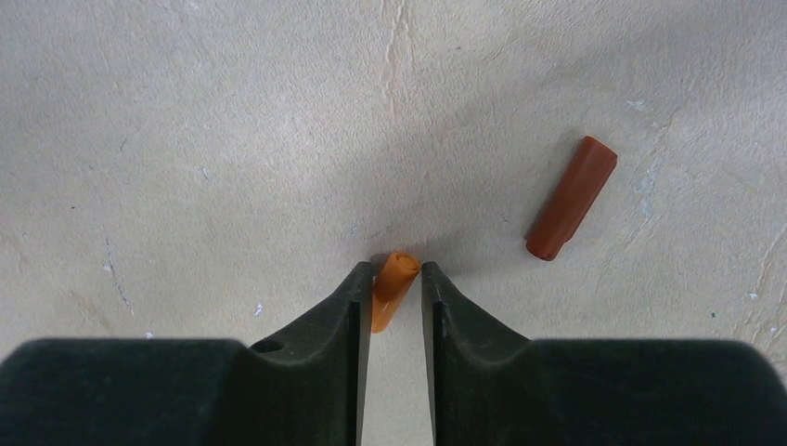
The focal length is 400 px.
Q: If I exchange the positions of the dark red-brown cap at column 571, row 198 and the orange cap at column 385, row 302, which way does the dark red-brown cap at column 571, row 198 travel in this photo, right or left?
A: left
Q: Drawing a vertical divider line midway between the dark red-brown cap at column 571, row 198 and the orange cap at column 385, row 302, which side of it is the orange cap at column 385, row 302 on, left or right?
A: left
